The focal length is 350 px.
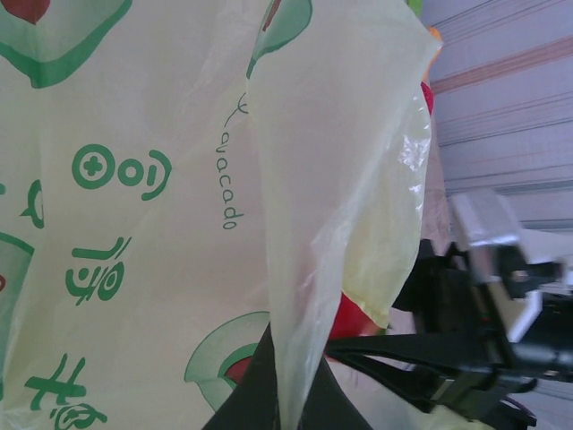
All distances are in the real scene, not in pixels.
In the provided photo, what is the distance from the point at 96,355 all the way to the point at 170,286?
6.4cm

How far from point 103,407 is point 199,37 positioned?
283 mm

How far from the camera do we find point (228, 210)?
0.298 metres

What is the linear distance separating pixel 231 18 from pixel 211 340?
275 millimetres

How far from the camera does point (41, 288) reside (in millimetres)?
201

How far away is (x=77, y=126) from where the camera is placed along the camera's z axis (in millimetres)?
220

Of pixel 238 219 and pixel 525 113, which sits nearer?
pixel 238 219

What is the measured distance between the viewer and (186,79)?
0.916ft

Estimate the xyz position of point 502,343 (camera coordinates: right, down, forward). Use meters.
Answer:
(0.121, 0.072, 0.191)

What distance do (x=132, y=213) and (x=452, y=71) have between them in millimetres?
676

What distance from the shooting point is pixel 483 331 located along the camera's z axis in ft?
0.644

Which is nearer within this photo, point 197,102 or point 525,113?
point 197,102

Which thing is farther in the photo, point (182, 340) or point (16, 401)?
point (182, 340)

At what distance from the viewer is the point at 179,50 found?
0.908 ft

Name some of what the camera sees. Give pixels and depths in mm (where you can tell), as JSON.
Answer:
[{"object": "red fruit", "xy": [348, 317]}, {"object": "bag", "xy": [162, 179], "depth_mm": 259}]

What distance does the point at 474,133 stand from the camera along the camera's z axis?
26.60 inches

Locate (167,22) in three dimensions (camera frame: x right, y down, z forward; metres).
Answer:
(-0.090, -0.148, 0.270)

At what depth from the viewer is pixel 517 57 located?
603mm
